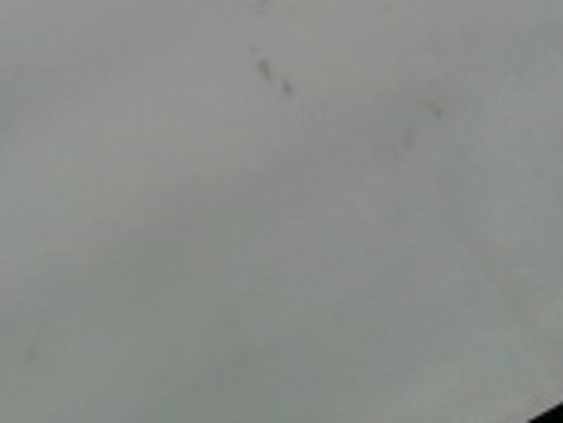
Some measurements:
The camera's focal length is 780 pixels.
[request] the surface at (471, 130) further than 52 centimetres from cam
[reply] Nope.
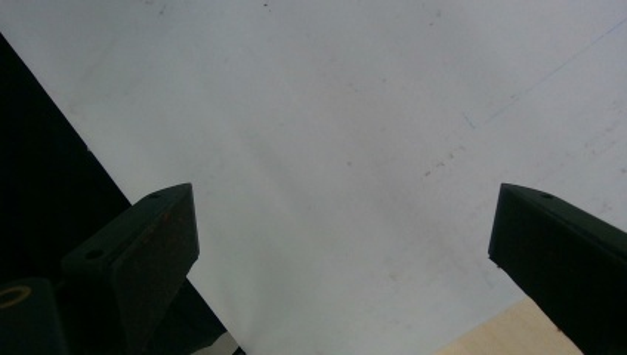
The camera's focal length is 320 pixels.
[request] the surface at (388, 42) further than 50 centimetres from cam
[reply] Nope.
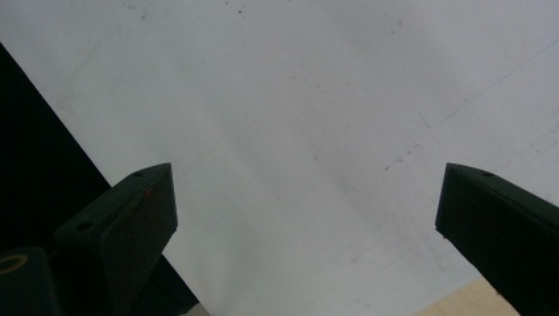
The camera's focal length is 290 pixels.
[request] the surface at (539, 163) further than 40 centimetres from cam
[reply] Nope.
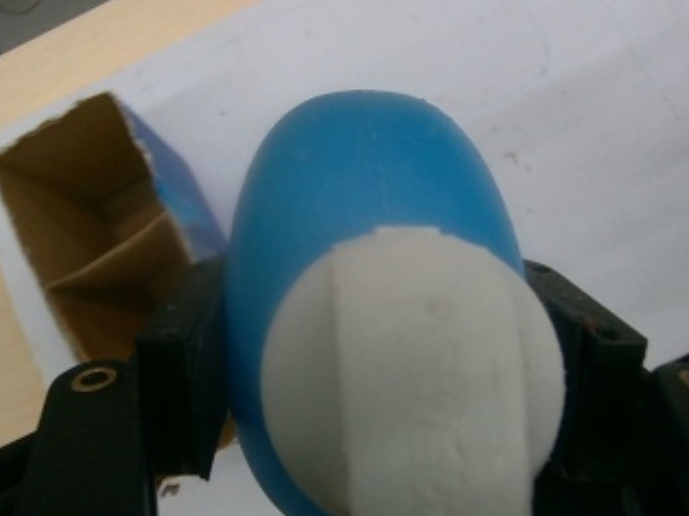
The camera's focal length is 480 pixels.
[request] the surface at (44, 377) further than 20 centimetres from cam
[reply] Yep.
